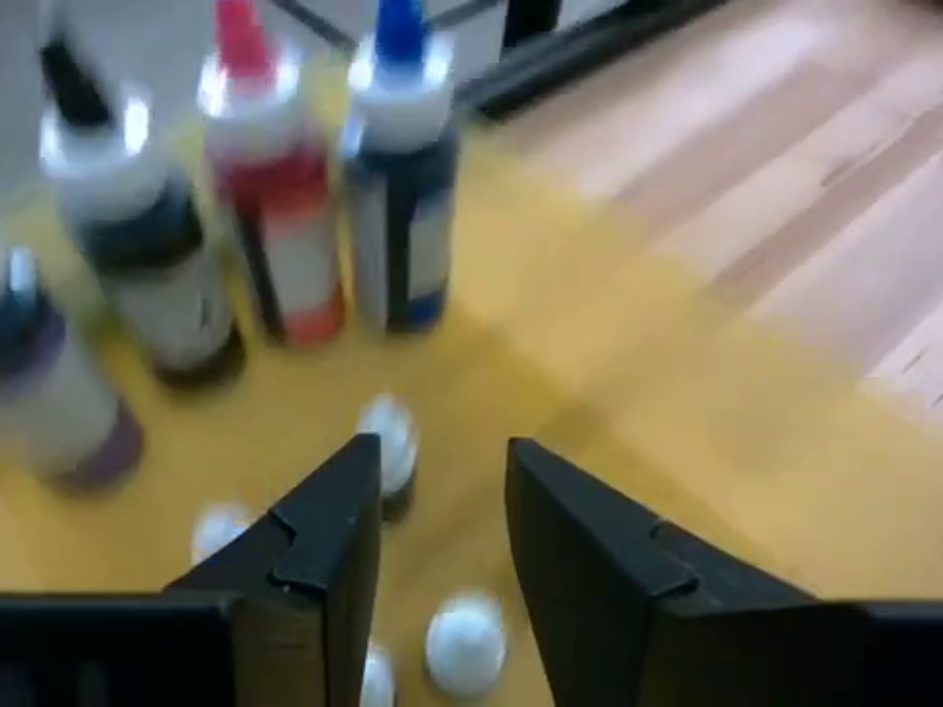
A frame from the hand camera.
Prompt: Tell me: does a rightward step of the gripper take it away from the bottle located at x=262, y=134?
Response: yes

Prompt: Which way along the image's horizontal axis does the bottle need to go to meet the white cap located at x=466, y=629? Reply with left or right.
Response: right

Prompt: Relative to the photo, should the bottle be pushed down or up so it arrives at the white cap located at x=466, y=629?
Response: down

